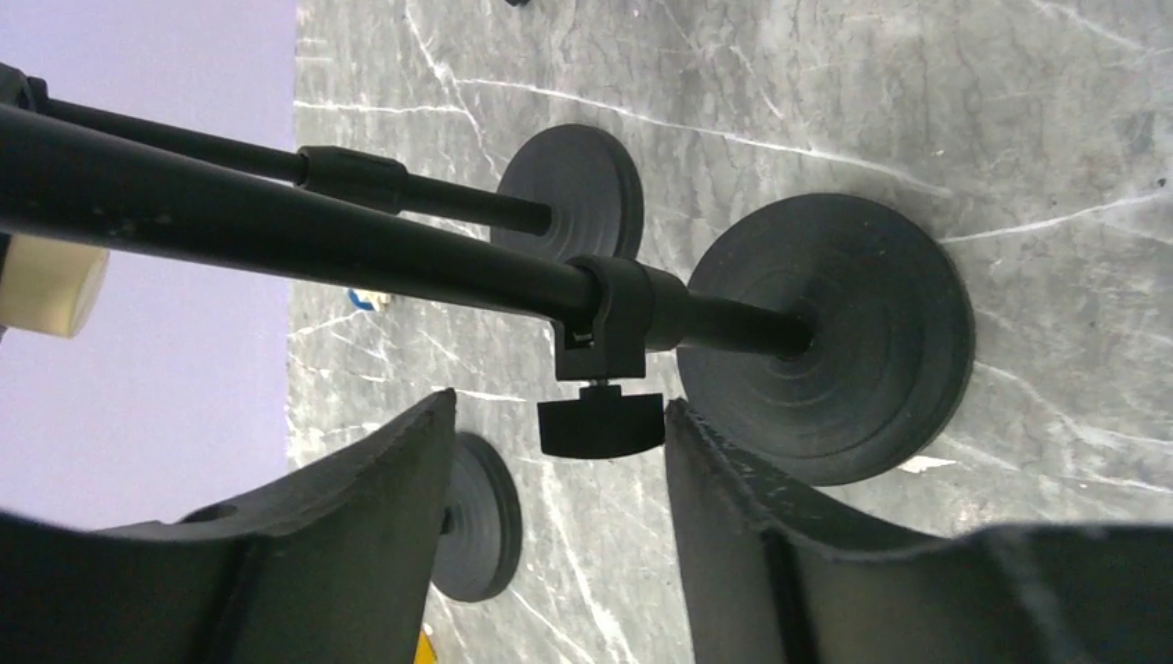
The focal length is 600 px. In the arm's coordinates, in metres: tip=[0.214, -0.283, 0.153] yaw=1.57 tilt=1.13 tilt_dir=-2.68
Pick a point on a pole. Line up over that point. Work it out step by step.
Pole: pixel (346, 251)
Spot straight below the gripper: (782, 394)
Offset right in the image ≈ 0.027 m (as if seen from straight overhead; perspective puts the point's pixel left of the landing spot)
Offset up in the image ≈ 0.025 m
Image right, in the arm's axes = (cos(yaw), sin(yaw)) = (cos(1.57), sin(1.57)) = (0.001, 1.000)
Image up, in the arm's axes = (-sin(yaw), cos(yaw)) = (-1.000, 0.001)
Move = offset right × image right + offset up × image up = 0.027 × (0.001, 1.000) + 0.025 × (-1.000, 0.001) = (-0.025, 0.027) m
Goal = tip + move = (0.214, -0.283) + (-0.025, 0.027) = (0.189, -0.256) m
Length of the move = √((-0.025)² + 0.027²) = 0.037 m
Already lined up (within 0.02 m)? 0.037 ≥ 0.02, so no
